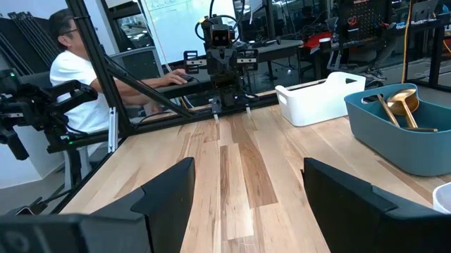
- the teal bin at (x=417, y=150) horizontal side vs hand: right
- the teal bin depth: 30.0 centimetres
